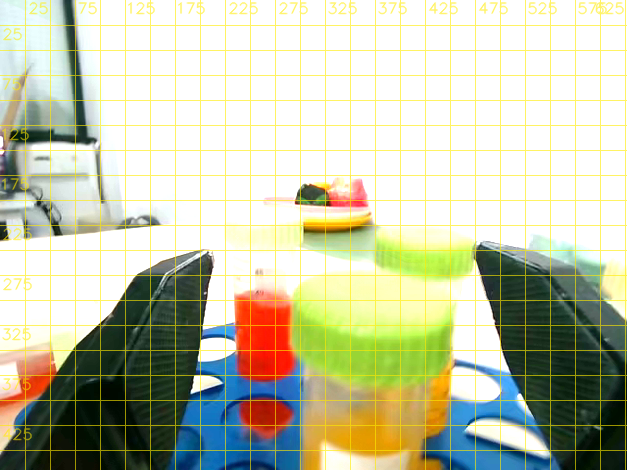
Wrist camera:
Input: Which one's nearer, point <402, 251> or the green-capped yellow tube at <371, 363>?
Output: the green-capped yellow tube at <371, 363>
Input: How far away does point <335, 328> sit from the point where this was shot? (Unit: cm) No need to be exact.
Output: 7 cm
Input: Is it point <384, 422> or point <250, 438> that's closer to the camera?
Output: point <384, 422>
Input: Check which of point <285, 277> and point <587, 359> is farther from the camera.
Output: point <285, 277>
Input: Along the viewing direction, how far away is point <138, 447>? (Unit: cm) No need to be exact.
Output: 6 cm
